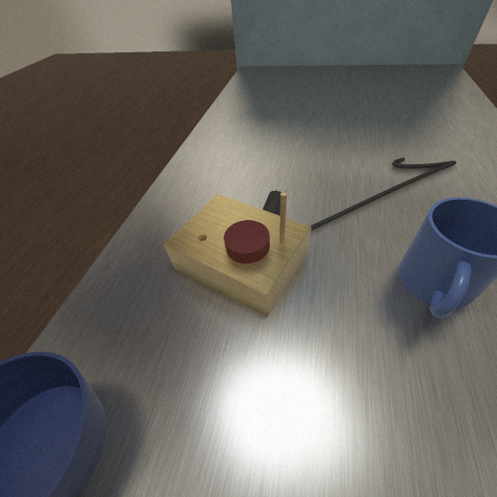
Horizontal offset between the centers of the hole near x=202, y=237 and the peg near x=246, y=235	5.2 cm
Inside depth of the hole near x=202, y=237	0.5 cm
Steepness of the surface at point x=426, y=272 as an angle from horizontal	90 degrees
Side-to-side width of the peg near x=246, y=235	4.6 cm
